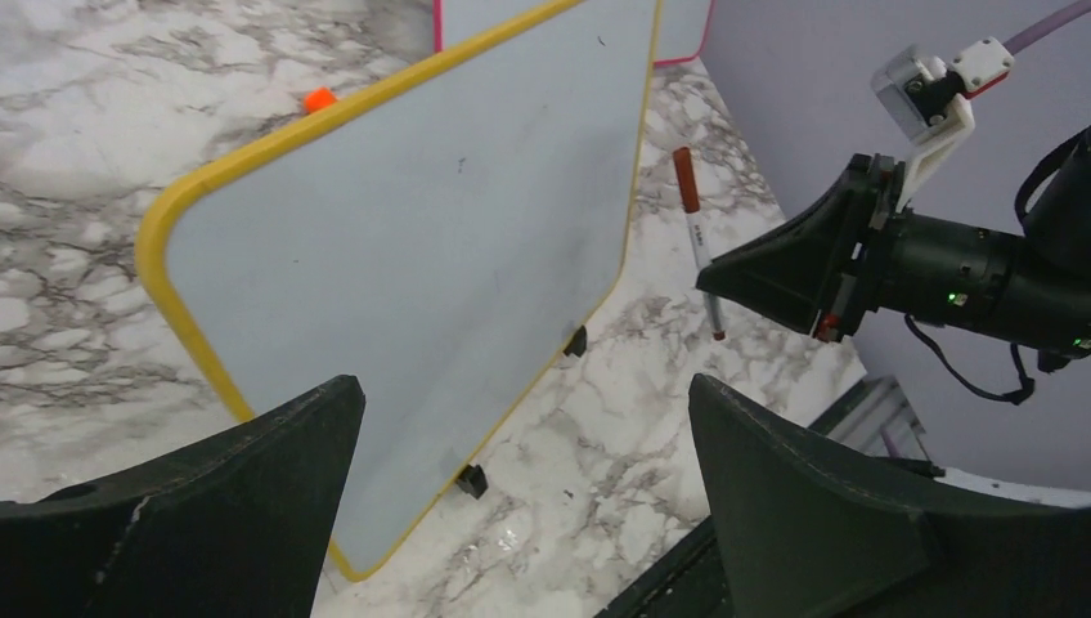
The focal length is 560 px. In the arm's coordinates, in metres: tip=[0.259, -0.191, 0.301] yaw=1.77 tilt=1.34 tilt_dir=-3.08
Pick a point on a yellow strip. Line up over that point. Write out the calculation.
Yellow strip: pixel (229, 168)
Where the gripper would land: (318, 498)
Offset right in the picture: about -0.082 m
Offset up in the picture: about 0.063 m
Picture right, in the arm's axes = (cos(yaw), sin(yaw)) = (cos(1.77), sin(1.77)) = (-0.198, 0.980)
Picture up, in the arm's axes = (-sin(yaw), cos(yaw)) = (-0.980, -0.198)
Move = offset right * picture right + offset up * picture up = -0.082 * (-0.198, 0.980) + 0.063 * (-0.980, -0.198) = (-0.046, -0.093) m
New position = tip + move = (0.259, -0.191) + (-0.046, -0.093) = (0.213, -0.284) m
Length of the move = sqrt((-0.046)^2 + (-0.093)^2) = 0.104 m
Lined up to begin with (within 0.02 m)? 0.104 >= 0.02, so no
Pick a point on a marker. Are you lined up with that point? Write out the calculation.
Marker: pixel (683, 161)
Where the gripper would land: (318, 498)
Offset right in the picture: about 0.150 m
Offset up in the picture: about 0.192 m
Picture right, in the arm's axes = (cos(yaw), sin(yaw)) = (cos(1.77), sin(1.77)) = (-0.198, 0.980)
Picture up, in the arm's axes = (-sin(yaw), cos(yaw)) = (-0.980, -0.198)
Move = offset right * picture right + offset up * picture up = 0.150 * (-0.198, 0.980) + 0.192 * (-0.980, -0.198) = (-0.218, 0.109) m
New position = tip + move = (0.259, -0.191) + (-0.218, 0.109) = (0.041, -0.082) m
Length of the move = sqrt((-0.218)^2 + 0.109^2) = 0.244 m
Lined up (within 0.02 m)? 0.244 >= 0.02, so no
